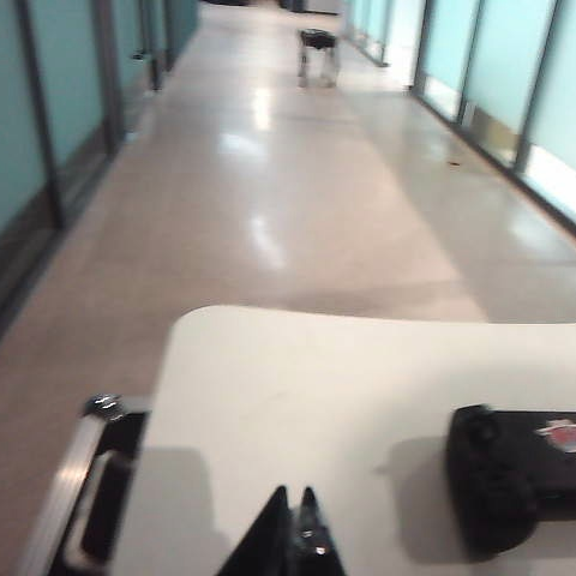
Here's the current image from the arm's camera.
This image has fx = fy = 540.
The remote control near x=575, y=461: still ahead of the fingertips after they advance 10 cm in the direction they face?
Yes

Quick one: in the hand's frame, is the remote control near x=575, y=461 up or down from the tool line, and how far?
Down by 22.6 cm

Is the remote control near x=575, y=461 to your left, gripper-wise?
No

